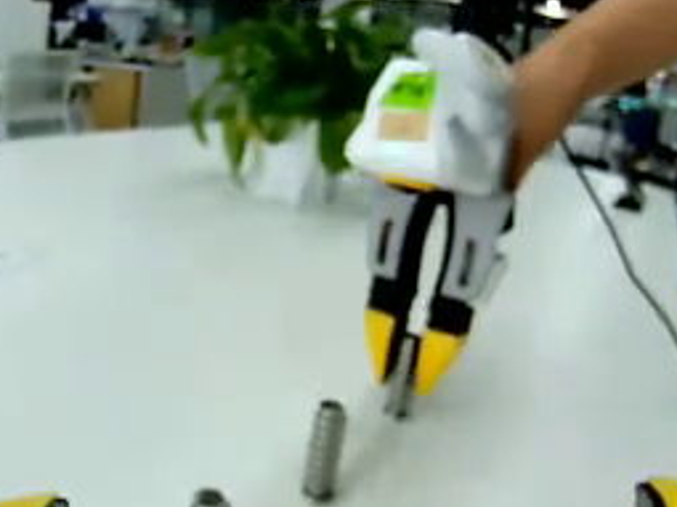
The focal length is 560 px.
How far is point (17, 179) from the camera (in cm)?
74.5
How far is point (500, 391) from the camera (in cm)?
38.9
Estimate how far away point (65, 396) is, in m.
0.307
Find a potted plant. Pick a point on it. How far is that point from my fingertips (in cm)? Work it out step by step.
Where the fingertips would meet: at (360, 500), depth ≈ 11.6 cm
Potted plant: at (301, 67), depth ≈ 72.2 cm
Forward = object depth - fingertip depth = 72.2 - 11.6 = 60.6 cm
Right of the fingertips ≈ -6.0 cm
Down from the fingertips ≈ -28.2 cm
Total distance = √(forward² + right² + down²) = √(60.6² + (-6.0)² + (-28.2)²) = 67.1 cm
